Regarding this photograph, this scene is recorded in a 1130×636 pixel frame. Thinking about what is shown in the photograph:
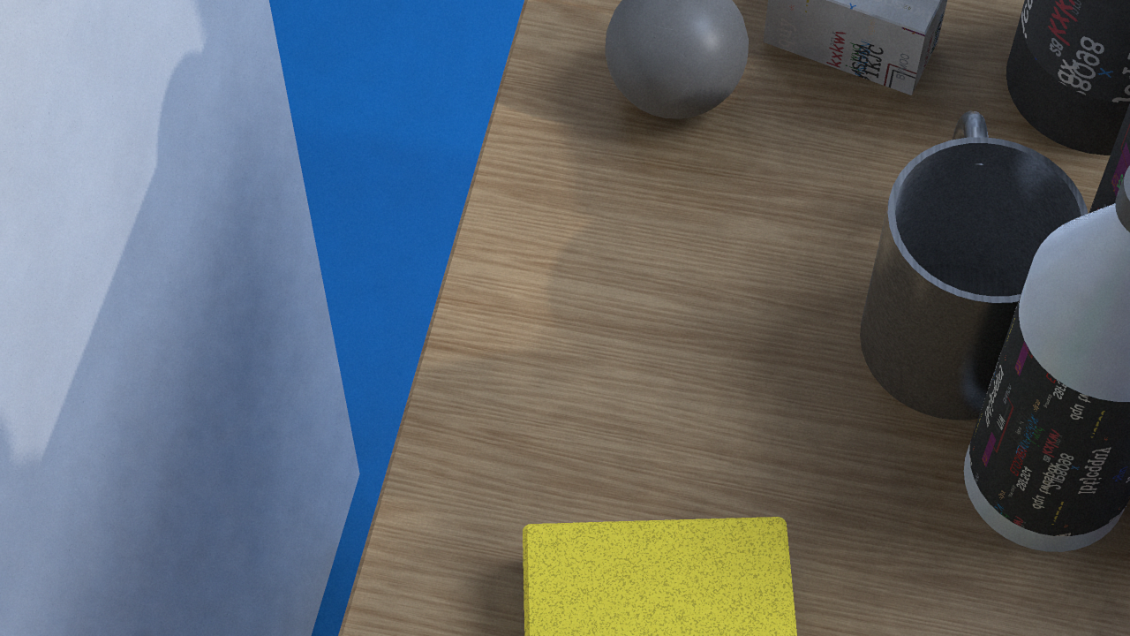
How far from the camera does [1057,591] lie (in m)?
0.849

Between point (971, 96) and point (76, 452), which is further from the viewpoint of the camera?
point (76, 452)

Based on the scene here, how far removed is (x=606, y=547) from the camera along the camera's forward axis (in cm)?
82.3

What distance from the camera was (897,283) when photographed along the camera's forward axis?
33.01 inches

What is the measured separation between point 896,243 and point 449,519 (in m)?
0.219

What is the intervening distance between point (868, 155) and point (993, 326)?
0.540 feet

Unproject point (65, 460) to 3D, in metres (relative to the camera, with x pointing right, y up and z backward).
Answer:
(-0.258, -0.074, -1.062)

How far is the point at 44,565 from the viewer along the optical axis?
1.059 meters

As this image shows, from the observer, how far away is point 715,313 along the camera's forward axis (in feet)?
3.020

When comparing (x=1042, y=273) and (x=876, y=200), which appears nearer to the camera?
(x=1042, y=273)

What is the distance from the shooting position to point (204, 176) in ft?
3.969

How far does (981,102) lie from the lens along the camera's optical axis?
98.2 cm

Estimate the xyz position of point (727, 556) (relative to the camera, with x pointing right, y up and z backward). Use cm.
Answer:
(6.5, -9.5, -82.1)

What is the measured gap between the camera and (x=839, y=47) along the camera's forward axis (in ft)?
3.211

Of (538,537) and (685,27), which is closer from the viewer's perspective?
(538,537)

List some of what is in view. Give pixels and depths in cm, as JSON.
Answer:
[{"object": "mug", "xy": [968, 244], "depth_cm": 91.4}]

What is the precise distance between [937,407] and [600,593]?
17.8 centimetres

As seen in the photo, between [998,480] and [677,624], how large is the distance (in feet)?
0.477
